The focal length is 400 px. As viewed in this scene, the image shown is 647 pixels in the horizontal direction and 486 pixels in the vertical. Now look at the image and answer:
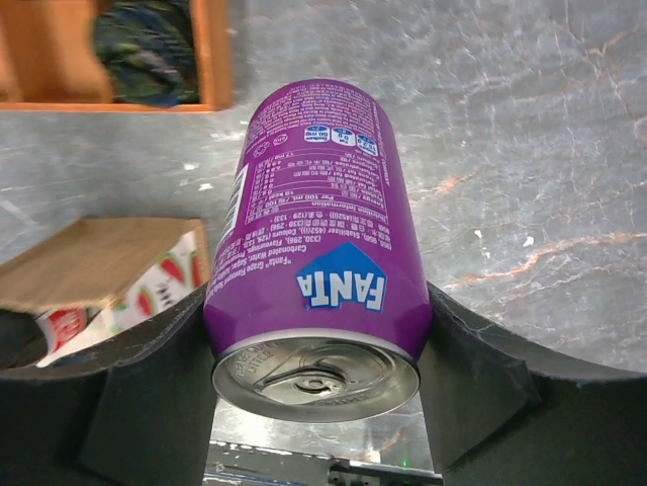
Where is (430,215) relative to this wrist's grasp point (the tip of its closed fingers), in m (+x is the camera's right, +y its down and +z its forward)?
(0.103, -0.044, 0.223)

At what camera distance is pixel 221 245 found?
116mm

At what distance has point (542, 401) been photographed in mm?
58

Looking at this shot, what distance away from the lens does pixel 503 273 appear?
1.264 feet

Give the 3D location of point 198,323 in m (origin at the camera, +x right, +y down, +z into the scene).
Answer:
(-0.033, 0.021, 0.105)

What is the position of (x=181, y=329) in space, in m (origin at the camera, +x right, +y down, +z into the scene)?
(-0.034, 0.020, 0.094)

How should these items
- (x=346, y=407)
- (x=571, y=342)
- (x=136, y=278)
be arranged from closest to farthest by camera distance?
(x=346, y=407) → (x=136, y=278) → (x=571, y=342)

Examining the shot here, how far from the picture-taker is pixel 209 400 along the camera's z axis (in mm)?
117

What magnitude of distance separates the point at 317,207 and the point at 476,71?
0.284m

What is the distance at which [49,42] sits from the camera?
351 millimetres

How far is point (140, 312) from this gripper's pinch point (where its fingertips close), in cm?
21.0

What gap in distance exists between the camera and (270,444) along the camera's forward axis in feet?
1.696

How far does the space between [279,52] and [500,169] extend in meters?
0.218

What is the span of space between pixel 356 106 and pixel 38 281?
29.4 centimetres

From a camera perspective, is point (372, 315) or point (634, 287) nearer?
point (372, 315)

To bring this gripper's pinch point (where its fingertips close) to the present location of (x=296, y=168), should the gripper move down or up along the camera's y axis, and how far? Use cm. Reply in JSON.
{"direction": "up", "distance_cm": 3.9}

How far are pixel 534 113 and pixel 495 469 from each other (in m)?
0.326

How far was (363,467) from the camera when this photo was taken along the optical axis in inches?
20.12

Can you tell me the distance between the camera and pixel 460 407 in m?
0.091

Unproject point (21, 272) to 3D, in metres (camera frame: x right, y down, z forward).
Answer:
(-0.245, 0.023, 0.317)

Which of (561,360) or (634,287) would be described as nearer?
(561,360)

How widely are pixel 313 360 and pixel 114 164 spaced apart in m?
0.377

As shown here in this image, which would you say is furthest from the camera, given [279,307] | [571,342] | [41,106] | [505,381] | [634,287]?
[571,342]

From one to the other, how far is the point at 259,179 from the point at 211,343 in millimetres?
49

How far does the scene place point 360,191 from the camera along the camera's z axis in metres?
0.111

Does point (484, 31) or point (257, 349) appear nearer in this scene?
point (257, 349)

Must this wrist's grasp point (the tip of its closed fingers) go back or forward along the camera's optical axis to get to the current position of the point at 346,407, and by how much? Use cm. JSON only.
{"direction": "back", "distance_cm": 2.8}
